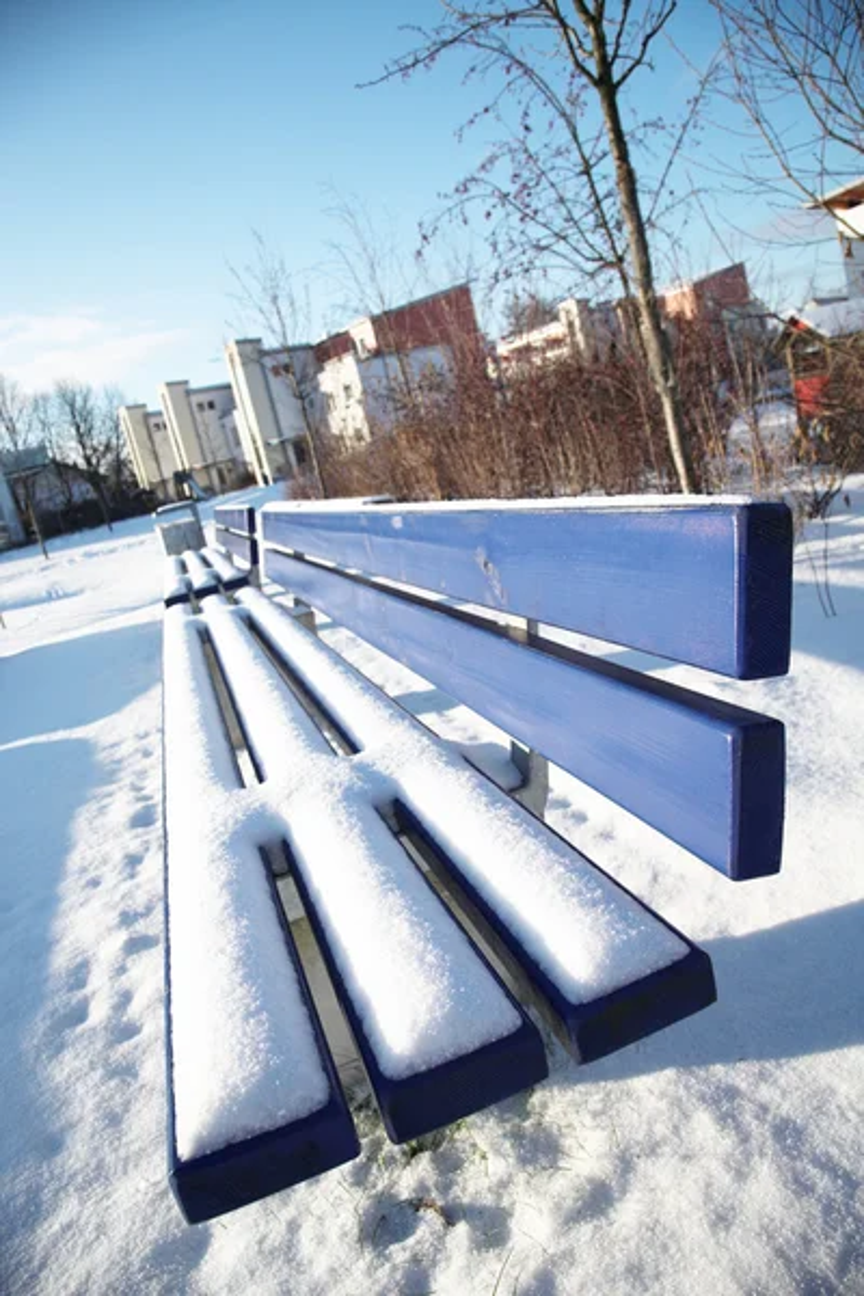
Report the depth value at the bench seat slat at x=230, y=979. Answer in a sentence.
Relative to the camera, the bench seat slat at x=230, y=979 sits at a depth of 1131 mm.
